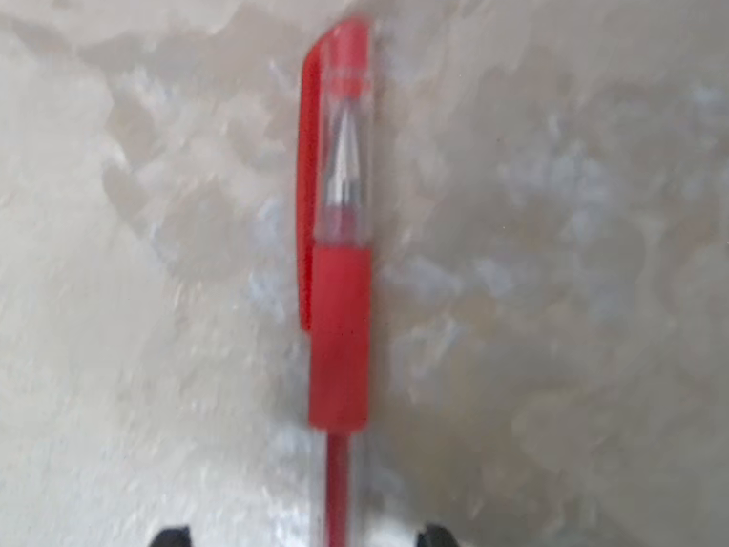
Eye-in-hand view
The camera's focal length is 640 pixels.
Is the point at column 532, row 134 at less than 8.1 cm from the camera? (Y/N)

N.

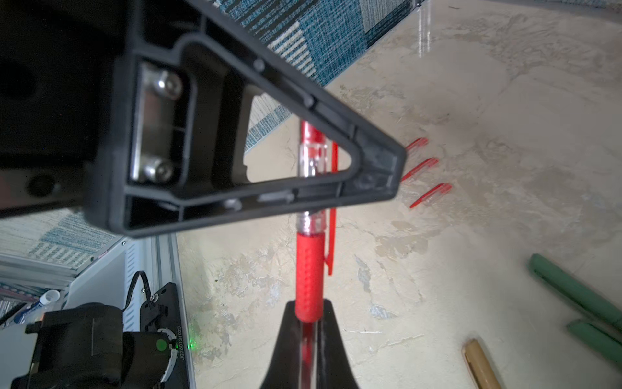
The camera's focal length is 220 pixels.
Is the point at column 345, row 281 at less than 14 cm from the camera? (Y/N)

N.

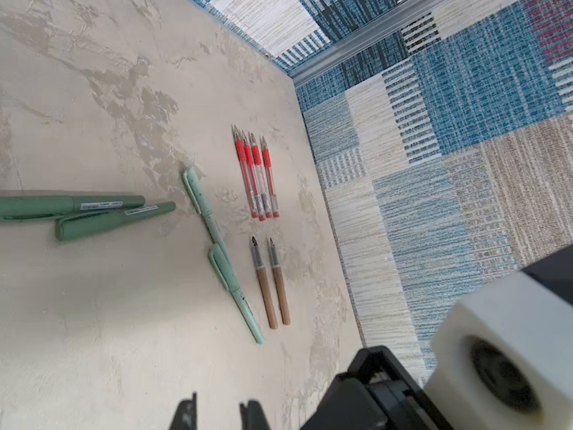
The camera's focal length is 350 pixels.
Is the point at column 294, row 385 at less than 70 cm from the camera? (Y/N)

Y.

